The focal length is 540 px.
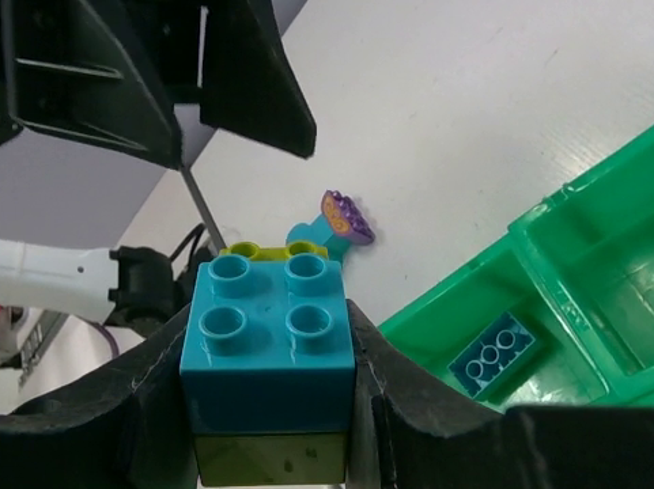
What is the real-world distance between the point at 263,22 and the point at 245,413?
161 mm

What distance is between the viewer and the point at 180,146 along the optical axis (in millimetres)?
158

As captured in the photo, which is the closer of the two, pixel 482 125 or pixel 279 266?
pixel 279 266

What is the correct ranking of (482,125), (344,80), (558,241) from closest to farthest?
(558,241) → (482,125) → (344,80)

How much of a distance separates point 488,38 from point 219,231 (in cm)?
40.0

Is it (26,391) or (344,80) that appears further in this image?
(26,391)

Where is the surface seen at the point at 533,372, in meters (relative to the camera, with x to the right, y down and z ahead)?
(0.146, 0.091, 0.387)

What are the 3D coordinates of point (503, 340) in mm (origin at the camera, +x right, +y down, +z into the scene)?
(127, 69, 394)

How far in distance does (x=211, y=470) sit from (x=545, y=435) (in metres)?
0.09

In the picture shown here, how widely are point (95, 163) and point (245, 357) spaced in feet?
2.56

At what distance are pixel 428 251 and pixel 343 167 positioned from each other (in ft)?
0.51

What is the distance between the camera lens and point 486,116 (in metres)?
0.48

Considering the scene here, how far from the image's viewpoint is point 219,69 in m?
0.23

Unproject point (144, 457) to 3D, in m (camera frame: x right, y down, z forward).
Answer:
(-0.027, 0.031, 0.077)

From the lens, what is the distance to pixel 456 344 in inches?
16.95

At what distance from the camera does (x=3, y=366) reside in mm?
1618

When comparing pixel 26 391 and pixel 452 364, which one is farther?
pixel 26 391

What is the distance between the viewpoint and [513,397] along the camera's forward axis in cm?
39.1

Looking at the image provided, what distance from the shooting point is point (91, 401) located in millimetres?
75

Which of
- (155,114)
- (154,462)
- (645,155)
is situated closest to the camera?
(154,462)

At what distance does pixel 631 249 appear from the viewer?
1.200 ft

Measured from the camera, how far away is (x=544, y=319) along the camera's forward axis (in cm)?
39.2
